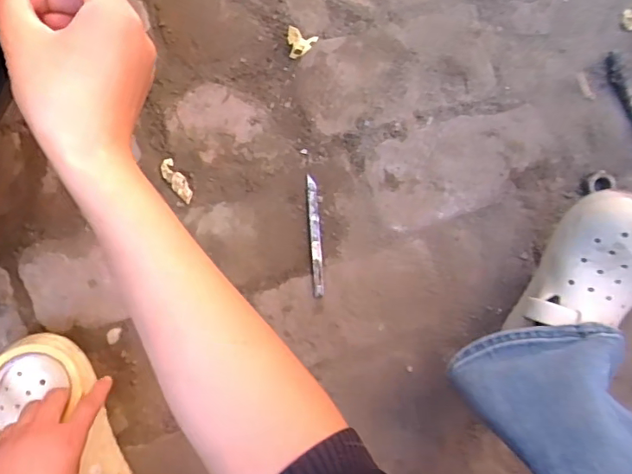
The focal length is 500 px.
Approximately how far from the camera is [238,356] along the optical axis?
0.268 metres

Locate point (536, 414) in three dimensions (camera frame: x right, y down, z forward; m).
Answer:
(0.164, 0.132, 0.375)

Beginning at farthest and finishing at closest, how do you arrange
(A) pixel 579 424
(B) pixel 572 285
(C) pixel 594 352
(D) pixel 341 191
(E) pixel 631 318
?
(E) pixel 631 318 > (D) pixel 341 191 > (B) pixel 572 285 > (C) pixel 594 352 > (A) pixel 579 424

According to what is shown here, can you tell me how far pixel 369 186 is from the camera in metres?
0.592

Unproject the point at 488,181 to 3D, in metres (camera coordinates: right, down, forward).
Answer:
(0.207, -0.067, 0.607)

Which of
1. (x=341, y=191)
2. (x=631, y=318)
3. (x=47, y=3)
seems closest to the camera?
(x=47, y=3)

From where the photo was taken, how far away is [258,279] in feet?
1.948

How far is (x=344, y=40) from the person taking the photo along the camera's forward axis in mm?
580

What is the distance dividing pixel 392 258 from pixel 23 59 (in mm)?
436

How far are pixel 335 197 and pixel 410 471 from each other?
345mm

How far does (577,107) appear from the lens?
606mm

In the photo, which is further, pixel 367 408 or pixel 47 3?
pixel 367 408

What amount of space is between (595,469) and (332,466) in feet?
0.565

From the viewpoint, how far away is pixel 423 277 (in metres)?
0.607

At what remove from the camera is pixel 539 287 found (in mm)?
569

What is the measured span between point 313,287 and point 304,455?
1.117ft

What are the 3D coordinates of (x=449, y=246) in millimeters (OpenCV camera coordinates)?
(162, 11, 612)

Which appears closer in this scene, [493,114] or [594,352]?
[594,352]

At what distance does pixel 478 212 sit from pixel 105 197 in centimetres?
45.8

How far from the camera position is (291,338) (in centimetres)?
59.2

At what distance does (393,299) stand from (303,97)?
26.0 cm

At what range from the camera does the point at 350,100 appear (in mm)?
582

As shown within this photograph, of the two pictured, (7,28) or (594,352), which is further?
(594,352)
